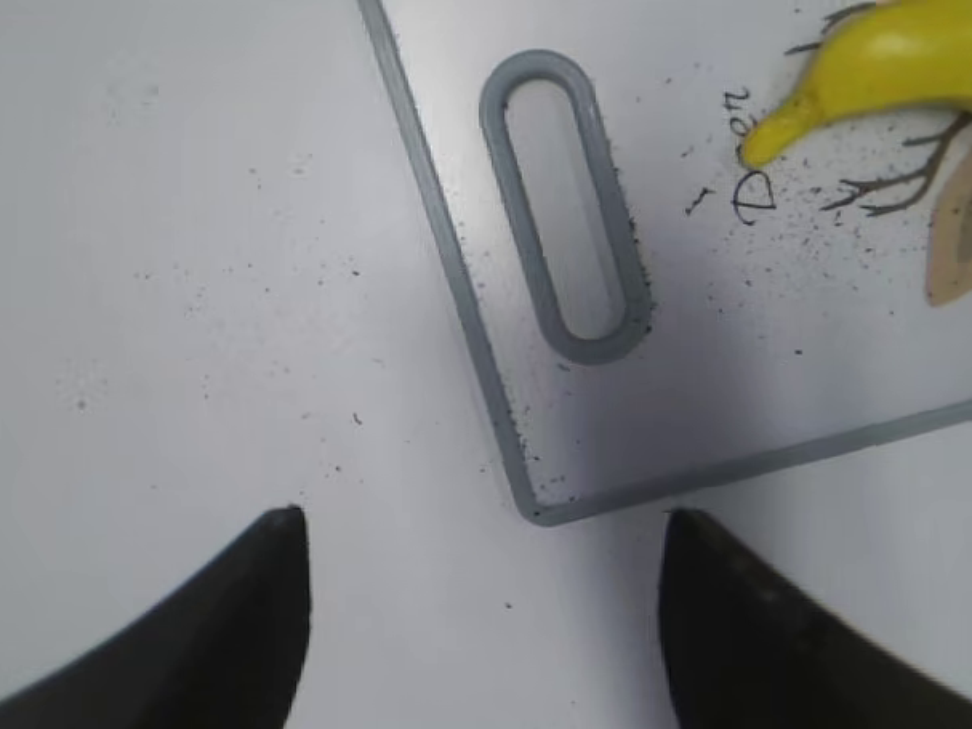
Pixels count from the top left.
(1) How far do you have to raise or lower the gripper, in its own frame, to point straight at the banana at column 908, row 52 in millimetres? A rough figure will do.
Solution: 76 mm up
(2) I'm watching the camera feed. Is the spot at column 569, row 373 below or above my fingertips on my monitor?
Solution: above
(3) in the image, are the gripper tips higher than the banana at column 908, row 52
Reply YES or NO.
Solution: NO
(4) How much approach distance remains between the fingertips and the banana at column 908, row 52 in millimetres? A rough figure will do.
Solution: about 153 mm
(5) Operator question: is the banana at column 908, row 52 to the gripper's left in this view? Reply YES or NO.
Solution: NO
